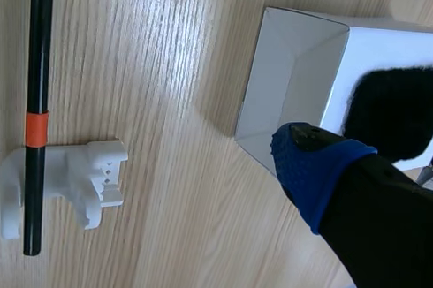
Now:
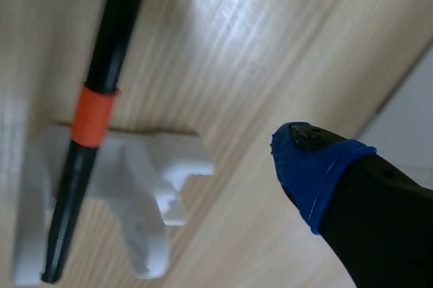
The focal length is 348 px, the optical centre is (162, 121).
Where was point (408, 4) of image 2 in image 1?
[225, 30]
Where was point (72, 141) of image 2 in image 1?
[26, 147]
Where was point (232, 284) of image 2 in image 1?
[195, 268]
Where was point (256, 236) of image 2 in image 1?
[196, 217]
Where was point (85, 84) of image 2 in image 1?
[27, 110]
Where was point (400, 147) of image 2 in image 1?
[257, 120]
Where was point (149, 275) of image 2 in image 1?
[90, 223]
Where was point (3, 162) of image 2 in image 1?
out of view
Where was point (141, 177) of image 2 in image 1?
[79, 168]
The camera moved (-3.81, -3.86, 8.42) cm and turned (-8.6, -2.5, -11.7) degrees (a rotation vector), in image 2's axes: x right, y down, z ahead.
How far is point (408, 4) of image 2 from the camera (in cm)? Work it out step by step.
In image 1: (225, 30)
Lens distortion: too large to triangulate
Estimated depth ≈ 15.3 cm
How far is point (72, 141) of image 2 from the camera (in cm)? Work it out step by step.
In image 1: (26, 147)
Lens distortion: small
Without the rotation = (26, 147) rotated by (8.6, 2.5, 11.7) degrees = (45, 69)
Shift in y = 69 − 141 = -72 px
Pixels from centre = 69 − 121 = -52 px
Depth = (focal length × move down − pixels from centre × move ahead) / shift = (348 × (-3.86) − (-52) × 8.42) / (-72) = (-1343.28 − (-437.84)) / (-72) = -905.44 / (-72) = 12.6 cm
